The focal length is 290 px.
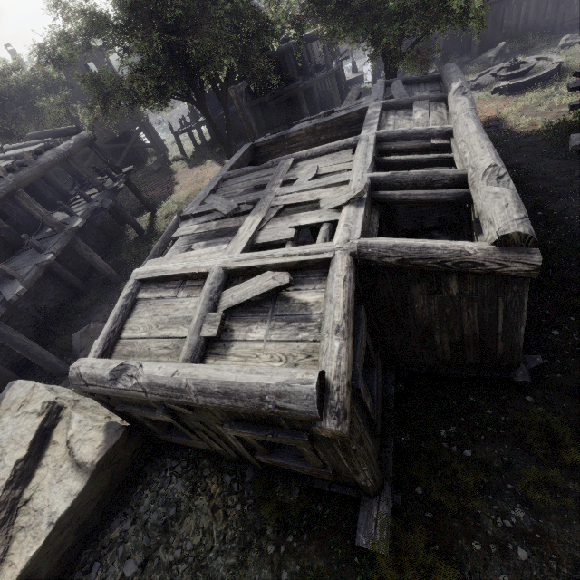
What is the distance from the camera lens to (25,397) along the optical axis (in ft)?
21.7

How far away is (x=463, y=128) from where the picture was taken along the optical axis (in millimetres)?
6035

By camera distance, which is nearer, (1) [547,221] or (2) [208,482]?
(2) [208,482]

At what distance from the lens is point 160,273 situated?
583cm

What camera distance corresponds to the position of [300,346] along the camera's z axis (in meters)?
3.90

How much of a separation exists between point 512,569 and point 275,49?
80.8ft

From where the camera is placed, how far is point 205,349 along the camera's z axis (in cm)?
450

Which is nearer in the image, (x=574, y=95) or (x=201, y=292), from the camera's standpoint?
(x=201, y=292)

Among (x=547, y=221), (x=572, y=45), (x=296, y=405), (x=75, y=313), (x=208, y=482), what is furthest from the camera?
(x=572, y=45)

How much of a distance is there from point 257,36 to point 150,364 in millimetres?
17736

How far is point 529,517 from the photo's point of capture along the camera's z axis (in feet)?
13.5

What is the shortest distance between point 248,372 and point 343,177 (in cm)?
455

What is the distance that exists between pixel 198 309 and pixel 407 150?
242 inches

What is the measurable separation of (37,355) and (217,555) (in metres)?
7.93

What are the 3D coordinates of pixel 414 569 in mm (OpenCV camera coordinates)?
(1691, 3794, 3936)

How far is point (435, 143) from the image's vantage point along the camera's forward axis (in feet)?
21.9

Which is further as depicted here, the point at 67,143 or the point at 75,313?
the point at 67,143

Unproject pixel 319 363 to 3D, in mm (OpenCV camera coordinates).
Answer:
(360, 902, 3541)

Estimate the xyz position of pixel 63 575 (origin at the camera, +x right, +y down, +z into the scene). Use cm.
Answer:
(-411, 520, 528)

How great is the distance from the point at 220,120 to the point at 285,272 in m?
26.2

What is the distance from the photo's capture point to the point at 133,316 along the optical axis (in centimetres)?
570

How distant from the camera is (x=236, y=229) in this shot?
6.36 m

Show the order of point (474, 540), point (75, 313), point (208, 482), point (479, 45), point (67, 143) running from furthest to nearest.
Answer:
point (479, 45)
point (67, 143)
point (75, 313)
point (208, 482)
point (474, 540)
